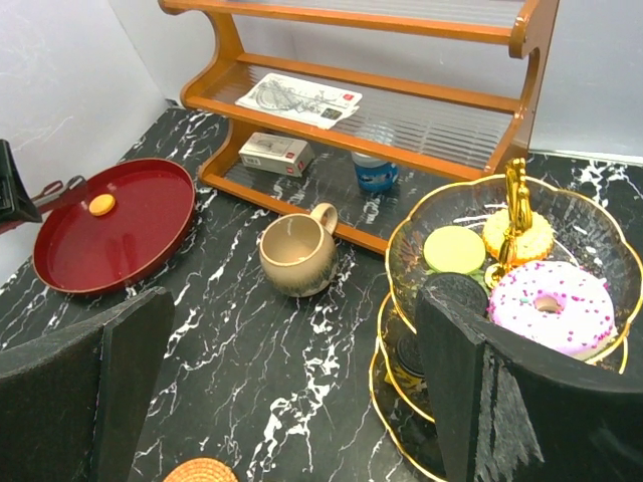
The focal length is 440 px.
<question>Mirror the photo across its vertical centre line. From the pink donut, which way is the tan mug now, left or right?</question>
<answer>right</answer>
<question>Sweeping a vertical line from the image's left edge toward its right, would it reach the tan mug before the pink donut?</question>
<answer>yes</answer>
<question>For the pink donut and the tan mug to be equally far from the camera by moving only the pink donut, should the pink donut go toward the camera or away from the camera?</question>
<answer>away from the camera</answer>
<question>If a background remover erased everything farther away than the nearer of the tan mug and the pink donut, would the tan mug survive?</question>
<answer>no</answer>
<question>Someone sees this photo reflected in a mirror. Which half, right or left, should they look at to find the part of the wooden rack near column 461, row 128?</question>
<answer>left</answer>
